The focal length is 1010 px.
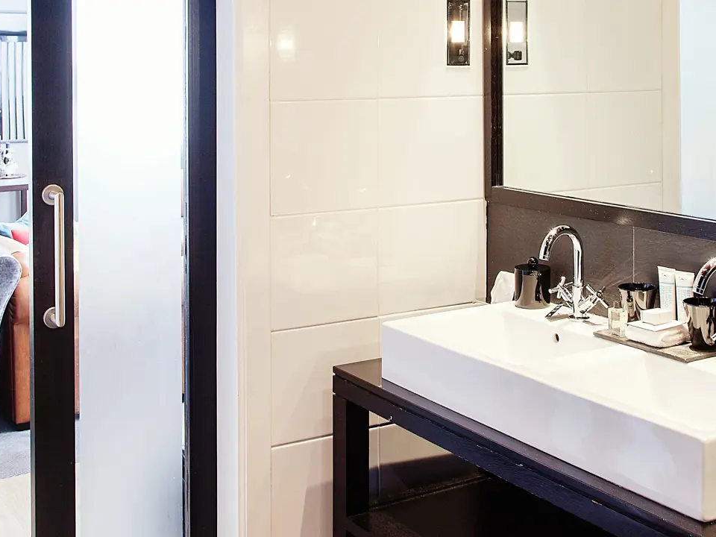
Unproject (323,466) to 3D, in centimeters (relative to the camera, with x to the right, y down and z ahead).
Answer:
(-8, 44, 225)

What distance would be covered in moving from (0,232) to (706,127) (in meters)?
1.44

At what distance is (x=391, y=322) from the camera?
204 centimetres

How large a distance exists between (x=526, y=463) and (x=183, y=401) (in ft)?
3.06

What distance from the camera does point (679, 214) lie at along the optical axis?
6.09ft

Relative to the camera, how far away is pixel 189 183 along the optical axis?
218cm

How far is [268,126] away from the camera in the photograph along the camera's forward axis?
2.09m

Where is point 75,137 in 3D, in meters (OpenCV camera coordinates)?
(-0.57, -0.26, 2.08)

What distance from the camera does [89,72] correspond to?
6.82 feet

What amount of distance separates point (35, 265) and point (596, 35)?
124cm

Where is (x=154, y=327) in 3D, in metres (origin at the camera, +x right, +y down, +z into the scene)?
(-0.44, 0.13, 2.20)

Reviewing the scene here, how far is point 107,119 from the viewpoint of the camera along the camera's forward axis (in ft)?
6.92

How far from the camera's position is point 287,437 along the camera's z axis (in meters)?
2.19

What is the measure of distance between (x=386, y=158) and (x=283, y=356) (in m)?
0.49

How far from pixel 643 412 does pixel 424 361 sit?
564 millimetres

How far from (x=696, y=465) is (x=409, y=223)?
1.11m

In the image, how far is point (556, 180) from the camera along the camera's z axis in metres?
2.19

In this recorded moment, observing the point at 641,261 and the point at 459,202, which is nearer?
the point at 641,261

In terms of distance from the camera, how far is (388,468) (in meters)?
2.32
